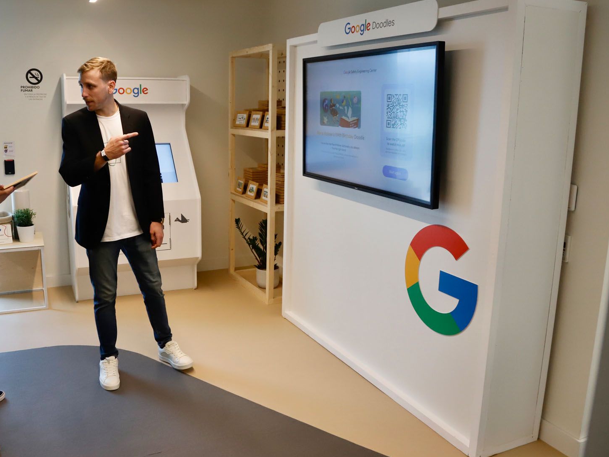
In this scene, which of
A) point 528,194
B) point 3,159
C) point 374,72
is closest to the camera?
point 528,194

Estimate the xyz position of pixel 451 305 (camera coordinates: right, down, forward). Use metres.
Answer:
(0.70, 0.37, 2.69)

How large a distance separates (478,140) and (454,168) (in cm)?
18

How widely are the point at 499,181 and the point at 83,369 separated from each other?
101 inches

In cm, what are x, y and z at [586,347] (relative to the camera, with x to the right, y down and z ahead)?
(124, 52, 252)

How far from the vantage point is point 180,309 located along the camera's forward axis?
4.31 metres

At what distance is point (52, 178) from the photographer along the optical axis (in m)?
4.57

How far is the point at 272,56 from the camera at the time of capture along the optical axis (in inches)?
163

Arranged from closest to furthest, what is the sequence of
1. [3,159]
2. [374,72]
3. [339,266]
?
[374,72] → [339,266] → [3,159]

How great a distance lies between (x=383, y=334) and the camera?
3.18 metres

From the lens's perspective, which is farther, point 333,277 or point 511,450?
point 333,277

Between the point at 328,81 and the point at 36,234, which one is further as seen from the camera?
the point at 36,234

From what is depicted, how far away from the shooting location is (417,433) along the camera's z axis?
2792mm

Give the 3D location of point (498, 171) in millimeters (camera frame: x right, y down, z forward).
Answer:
(812, -242, 2351)

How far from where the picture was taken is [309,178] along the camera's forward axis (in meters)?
3.76

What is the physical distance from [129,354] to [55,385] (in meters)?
0.53

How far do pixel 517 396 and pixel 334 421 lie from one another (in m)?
0.89

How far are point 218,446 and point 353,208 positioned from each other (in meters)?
1.54

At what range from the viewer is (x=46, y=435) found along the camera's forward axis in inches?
101

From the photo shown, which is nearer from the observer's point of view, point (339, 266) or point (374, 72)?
point (374, 72)

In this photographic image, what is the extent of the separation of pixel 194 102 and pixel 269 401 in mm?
3073

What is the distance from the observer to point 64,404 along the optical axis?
2842 mm

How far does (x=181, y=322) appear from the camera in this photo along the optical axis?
403 cm
